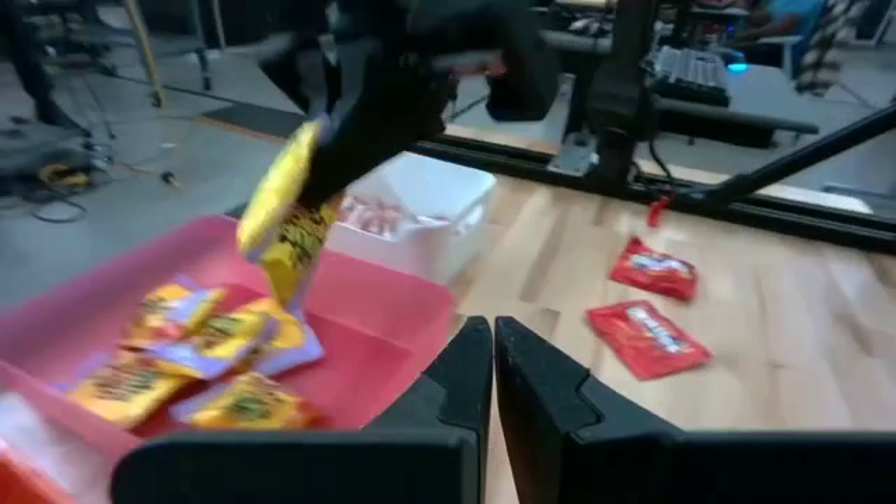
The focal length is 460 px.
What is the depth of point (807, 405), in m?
0.341
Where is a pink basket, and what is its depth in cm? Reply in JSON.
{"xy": [381, 314], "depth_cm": 37.0}
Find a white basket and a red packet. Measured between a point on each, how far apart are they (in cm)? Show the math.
White basket: pixel (443, 189), depth ≈ 51.0 cm
Red packet: pixel (658, 350), depth ≈ 37.6 cm
Gap in the image plane ≈ 23.8 cm
Depth gap = 51.0 − 37.6 = 13.4 cm
Total distance = √(gap in the image plane² + depth gap²) = √(23.8² + 13.4²) = 27.3 cm
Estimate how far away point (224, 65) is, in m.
4.877
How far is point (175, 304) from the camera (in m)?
0.348
